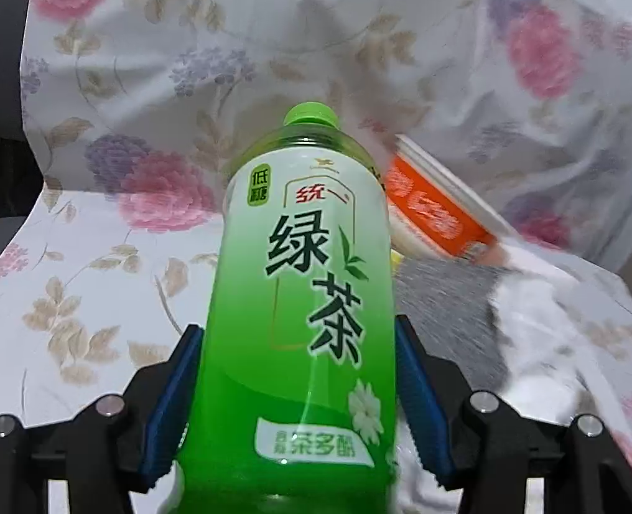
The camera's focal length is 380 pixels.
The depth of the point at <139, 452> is 65 mm.
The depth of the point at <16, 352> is 223 mm.
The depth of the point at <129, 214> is 372 mm.
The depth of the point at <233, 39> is 286 mm.
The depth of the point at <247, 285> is 101 mm.
